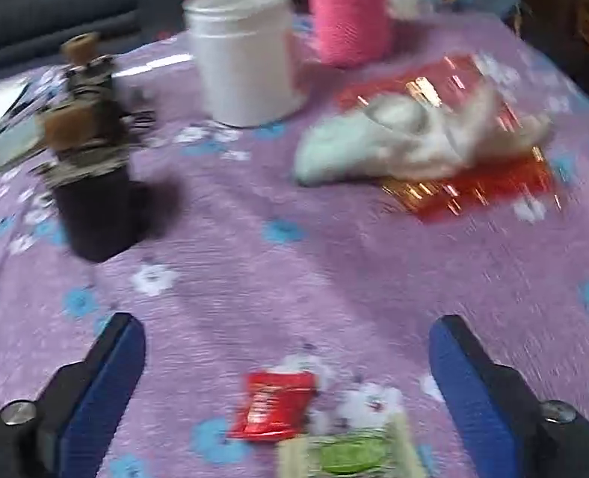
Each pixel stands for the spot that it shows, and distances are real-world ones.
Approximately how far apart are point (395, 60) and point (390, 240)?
24.1 cm

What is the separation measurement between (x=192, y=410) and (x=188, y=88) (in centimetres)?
31.7

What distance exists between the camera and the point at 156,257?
269mm

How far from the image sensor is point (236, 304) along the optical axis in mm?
238

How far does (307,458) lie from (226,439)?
4.4 cm

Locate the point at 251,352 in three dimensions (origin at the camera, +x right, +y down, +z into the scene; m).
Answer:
(-0.020, 0.055, 0.218)

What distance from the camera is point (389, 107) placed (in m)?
0.260

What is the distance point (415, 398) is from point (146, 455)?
120mm

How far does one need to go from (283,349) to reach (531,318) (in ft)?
0.406

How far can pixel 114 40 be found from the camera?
1245mm

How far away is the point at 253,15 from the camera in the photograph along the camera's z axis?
30.9 cm

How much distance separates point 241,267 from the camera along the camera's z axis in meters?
0.253

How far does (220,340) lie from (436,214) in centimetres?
14.0

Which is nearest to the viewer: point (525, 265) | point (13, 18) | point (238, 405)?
point (238, 405)

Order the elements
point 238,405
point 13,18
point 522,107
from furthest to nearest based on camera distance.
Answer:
point 13,18, point 522,107, point 238,405

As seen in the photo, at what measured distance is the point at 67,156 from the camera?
262 mm

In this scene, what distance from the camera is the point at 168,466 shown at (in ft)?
0.588

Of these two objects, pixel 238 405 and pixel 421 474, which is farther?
pixel 238 405

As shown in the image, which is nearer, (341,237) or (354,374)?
(354,374)

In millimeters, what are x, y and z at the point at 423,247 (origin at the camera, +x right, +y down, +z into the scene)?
(70, 5, 245)

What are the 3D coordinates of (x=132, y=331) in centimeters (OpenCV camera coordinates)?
(-3.9, 2.3, 10.5)

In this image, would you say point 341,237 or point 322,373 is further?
point 341,237

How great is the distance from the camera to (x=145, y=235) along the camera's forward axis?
0.928ft
